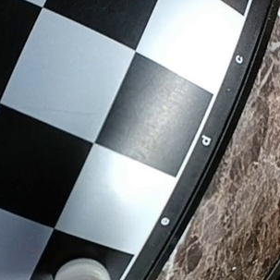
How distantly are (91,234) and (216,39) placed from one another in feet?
0.259

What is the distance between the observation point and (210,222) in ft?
0.455

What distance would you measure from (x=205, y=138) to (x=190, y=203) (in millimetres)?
24

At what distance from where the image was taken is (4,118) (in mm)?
88

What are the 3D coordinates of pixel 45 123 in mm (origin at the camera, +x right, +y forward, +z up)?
(-28, 92, 5)

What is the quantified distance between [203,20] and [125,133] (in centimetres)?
4.7

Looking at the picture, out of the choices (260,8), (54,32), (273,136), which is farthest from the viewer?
(273,136)

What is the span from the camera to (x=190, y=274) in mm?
142

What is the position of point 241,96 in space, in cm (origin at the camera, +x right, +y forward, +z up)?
(3.8, 11.2, 1.5)

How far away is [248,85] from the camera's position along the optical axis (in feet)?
0.368

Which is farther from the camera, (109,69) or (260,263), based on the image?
(260,263)

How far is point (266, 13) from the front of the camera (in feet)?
0.358

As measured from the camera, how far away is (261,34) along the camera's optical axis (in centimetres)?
10.9

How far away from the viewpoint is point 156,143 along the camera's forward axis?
104 millimetres

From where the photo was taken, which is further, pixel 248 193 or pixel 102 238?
pixel 248 193

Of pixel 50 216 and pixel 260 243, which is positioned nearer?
pixel 50 216

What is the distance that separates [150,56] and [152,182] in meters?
0.041

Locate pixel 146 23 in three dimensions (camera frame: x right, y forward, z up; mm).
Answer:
(3, 96, 36)

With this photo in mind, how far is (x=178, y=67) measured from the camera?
0.334 ft

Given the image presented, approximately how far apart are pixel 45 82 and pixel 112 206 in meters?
0.046

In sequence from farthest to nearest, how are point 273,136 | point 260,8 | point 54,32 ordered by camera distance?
point 273,136 > point 260,8 > point 54,32

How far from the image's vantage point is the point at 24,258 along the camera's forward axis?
9.8cm
